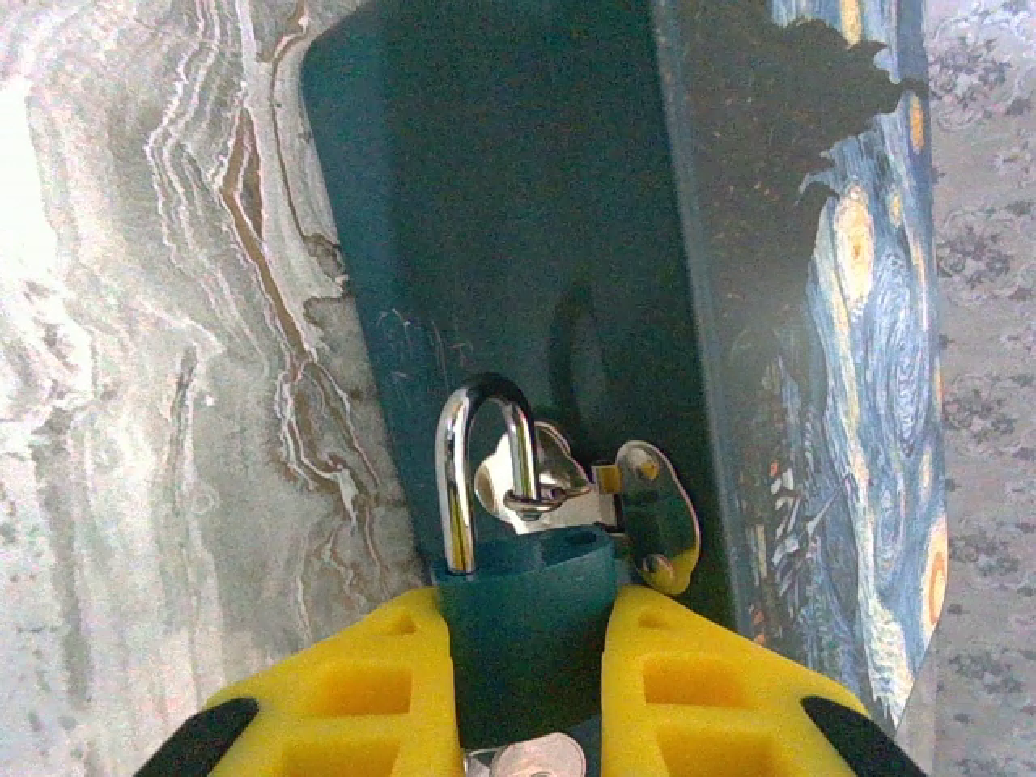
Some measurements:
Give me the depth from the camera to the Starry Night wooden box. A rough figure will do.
Around 7 cm
